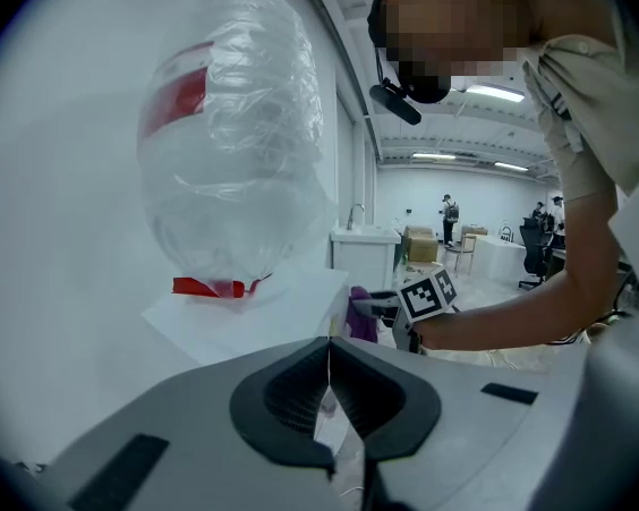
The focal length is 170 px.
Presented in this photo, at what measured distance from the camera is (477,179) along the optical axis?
3173 mm

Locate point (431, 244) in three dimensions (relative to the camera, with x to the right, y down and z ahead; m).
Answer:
(2.054, -0.202, 2.804)

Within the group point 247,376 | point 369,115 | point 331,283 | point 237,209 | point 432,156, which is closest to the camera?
point 247,376

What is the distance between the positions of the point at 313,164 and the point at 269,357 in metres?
0.195

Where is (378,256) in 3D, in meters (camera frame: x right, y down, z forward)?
(0.434, 0.010, 1.207)

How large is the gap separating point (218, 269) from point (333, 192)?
1311 mm

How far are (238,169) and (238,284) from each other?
4.76 inches

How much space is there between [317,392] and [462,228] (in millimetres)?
4938

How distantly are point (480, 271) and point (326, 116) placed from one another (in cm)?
312.2

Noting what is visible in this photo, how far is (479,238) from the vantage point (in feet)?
7.406

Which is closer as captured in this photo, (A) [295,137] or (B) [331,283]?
(A) [295,137]

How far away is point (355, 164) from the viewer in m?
2.623

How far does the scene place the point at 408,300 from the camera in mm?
253

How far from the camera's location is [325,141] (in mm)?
1130

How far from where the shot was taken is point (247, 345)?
0.156 m

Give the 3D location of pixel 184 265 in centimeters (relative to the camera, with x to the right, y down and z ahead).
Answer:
(-15.6, 1.2, 16.9)

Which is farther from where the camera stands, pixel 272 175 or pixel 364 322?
pixel 364 322

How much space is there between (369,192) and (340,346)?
3694 millimetres

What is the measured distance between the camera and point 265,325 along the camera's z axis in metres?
0.185

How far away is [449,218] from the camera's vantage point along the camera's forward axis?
3337 mm

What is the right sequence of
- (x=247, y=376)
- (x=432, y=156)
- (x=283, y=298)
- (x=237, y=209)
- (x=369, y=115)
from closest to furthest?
(x=247, y=376) < (x=237, y=209) < (x=283, y=298) < (x=369, y=115) < (x=432, y=156)

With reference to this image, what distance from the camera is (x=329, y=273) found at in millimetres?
343

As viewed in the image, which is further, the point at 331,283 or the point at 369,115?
the point at 369,115
